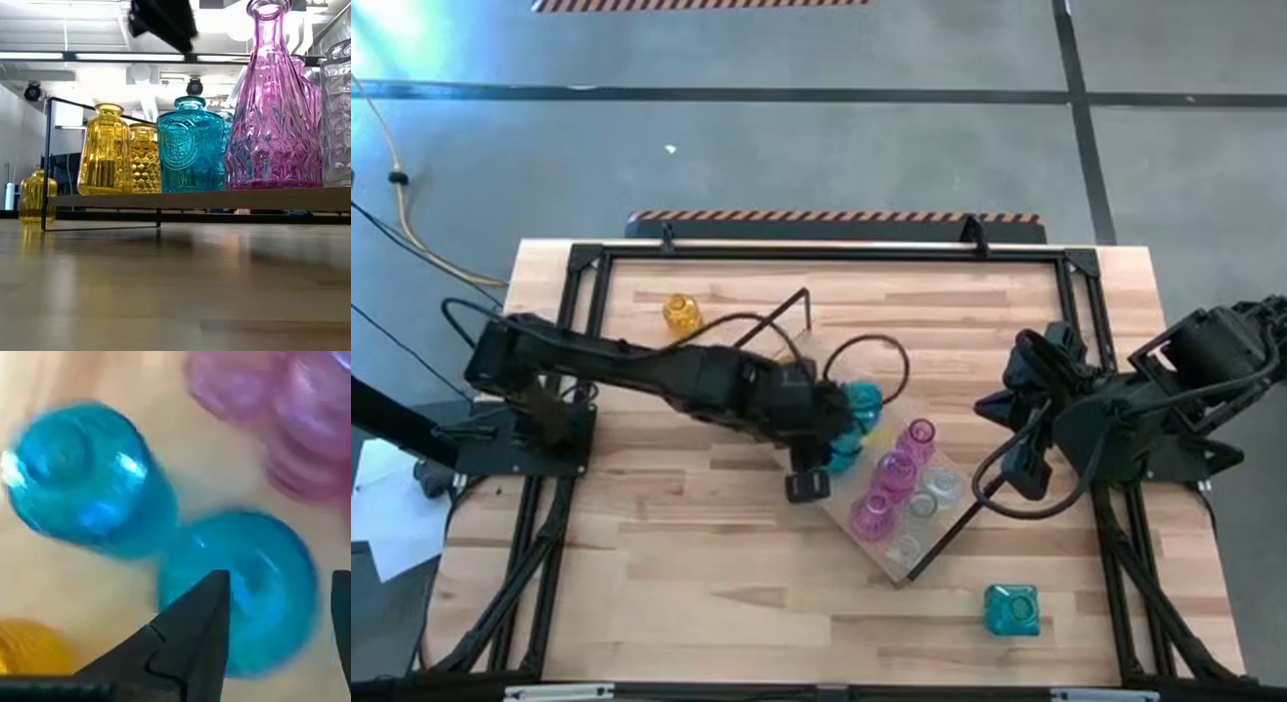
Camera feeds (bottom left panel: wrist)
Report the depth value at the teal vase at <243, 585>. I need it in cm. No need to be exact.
17

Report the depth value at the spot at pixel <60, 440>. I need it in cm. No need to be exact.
18

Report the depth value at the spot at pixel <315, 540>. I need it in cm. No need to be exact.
25

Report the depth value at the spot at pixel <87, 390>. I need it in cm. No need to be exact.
34

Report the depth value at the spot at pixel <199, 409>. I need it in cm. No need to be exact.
28

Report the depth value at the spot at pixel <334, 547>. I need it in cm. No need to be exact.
25

